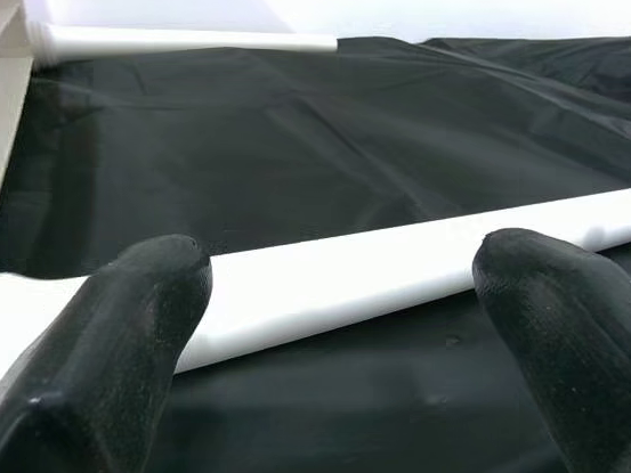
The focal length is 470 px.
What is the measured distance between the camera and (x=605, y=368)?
0.210 feet

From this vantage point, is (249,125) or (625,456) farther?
(249,125)

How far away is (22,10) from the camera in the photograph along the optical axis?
1.360 feet

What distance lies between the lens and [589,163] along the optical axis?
324mm

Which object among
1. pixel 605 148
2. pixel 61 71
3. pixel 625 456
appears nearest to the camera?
pixel 625 456

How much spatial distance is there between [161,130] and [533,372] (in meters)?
0.305

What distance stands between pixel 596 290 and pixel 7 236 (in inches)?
9.35

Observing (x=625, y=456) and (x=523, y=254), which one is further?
(x=523, y=254)

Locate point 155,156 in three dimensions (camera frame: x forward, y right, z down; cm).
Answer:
(29.4, -10.3, -5.1)

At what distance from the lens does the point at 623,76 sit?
19.25 inches

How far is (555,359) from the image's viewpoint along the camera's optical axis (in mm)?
75

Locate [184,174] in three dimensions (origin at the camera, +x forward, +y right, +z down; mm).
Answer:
(278, -80, -37)

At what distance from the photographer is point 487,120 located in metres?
0.377

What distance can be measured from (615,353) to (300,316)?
0.103 metres

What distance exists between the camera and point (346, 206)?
0.260 meters

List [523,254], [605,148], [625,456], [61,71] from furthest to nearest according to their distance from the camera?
[61,71] > [605,148] > [523,254] > [625,456]

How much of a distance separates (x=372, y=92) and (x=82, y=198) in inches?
10.52

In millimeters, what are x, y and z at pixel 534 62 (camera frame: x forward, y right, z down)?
(589, 280, -223)

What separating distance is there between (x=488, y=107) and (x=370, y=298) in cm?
29.9

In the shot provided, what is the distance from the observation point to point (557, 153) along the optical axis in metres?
0.338

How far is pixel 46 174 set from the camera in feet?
0.869

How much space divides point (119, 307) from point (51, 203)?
0.211m
